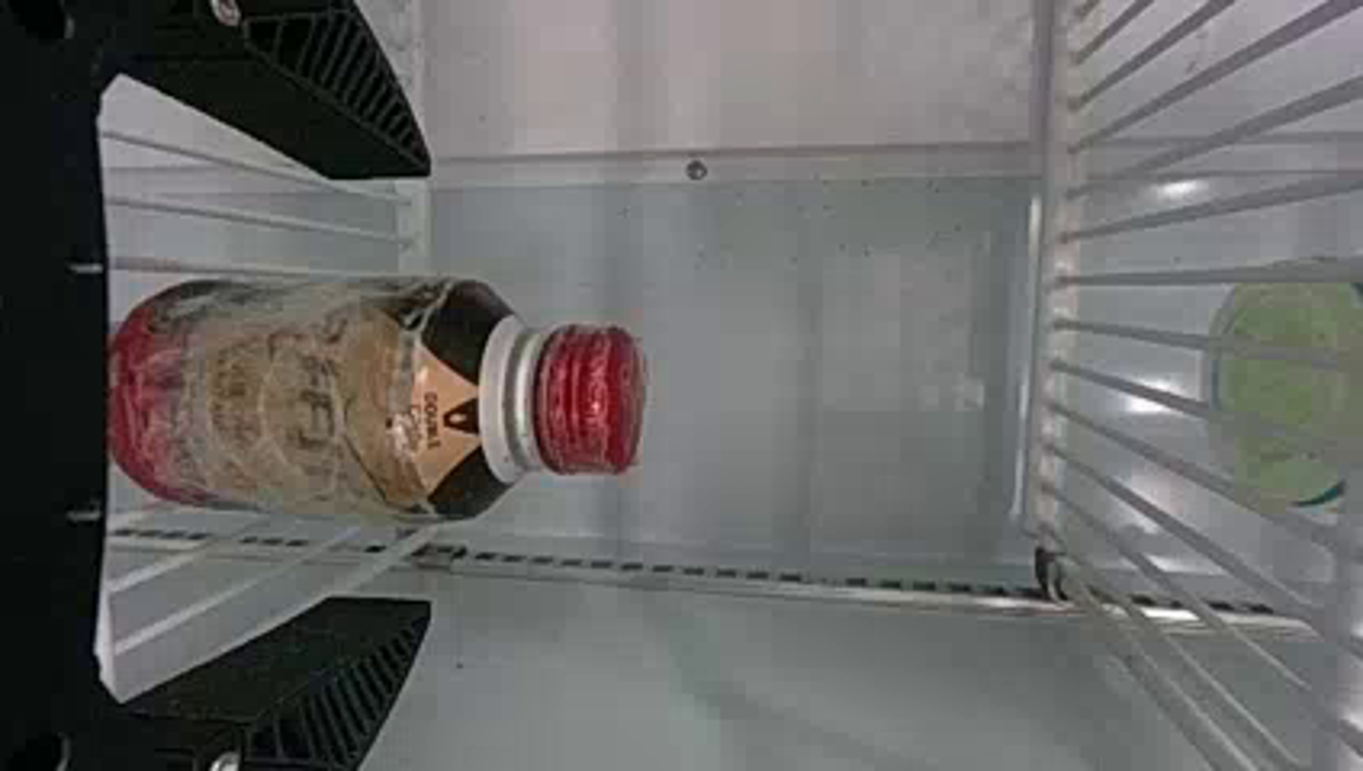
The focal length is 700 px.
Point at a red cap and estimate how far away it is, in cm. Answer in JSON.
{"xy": [593, 377], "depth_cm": 16.5}
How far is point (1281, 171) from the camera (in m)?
0.284
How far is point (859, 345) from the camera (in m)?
0.321
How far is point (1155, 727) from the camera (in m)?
0.203
